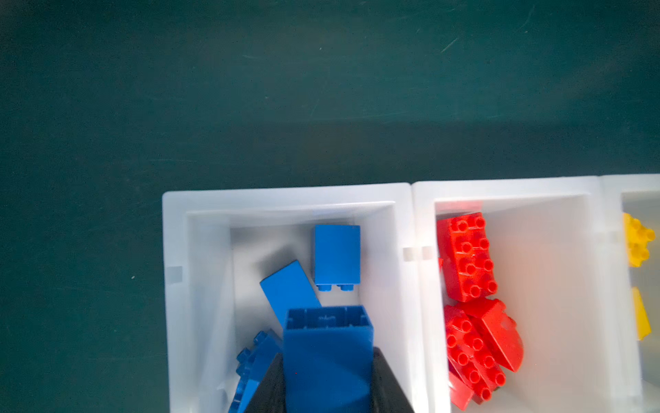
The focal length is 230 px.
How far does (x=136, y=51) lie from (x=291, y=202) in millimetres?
191

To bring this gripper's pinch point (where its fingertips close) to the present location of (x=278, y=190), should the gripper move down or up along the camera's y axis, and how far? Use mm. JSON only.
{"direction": "up", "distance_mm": 64}

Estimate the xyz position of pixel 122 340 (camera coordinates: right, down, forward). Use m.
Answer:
(-0.150, 0.083, 0.169)

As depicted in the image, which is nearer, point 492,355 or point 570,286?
point 570,286

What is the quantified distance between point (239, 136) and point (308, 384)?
17.4 cm

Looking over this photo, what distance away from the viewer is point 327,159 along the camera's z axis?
0.649 ft

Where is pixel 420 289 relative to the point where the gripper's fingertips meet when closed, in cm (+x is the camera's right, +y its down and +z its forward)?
(4.9, -1.7, 2.5)

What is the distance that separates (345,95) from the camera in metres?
0.20

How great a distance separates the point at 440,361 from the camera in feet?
0.39

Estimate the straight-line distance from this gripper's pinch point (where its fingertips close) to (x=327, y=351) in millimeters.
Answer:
19

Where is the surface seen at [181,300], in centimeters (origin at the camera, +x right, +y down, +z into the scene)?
(-6.5, 3.4, 10.3)

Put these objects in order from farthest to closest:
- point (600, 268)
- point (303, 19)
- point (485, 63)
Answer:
point (485, 63)
point (303, 19)
point (600, 268)

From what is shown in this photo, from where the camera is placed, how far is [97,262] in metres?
0.17

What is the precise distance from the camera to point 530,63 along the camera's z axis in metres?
0.23

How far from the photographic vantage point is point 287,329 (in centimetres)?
7.7

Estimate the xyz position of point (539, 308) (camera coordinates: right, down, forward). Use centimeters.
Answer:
(15.2, 5.9, 16.4)

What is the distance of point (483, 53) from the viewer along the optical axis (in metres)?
0.23

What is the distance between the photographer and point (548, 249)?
15.7cm

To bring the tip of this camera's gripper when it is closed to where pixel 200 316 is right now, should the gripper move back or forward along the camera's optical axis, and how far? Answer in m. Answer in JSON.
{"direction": "forward", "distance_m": 0.019}

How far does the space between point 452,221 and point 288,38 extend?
202 mm

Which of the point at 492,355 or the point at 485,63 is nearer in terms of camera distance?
the point at 492,355

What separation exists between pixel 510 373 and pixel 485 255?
3.69 inches

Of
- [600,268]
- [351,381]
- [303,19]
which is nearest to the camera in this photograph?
[351,381]

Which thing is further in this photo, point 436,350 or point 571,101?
point 571,101

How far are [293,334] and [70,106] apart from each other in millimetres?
238

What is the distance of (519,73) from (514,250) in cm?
17.2

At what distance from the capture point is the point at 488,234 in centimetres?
20.2
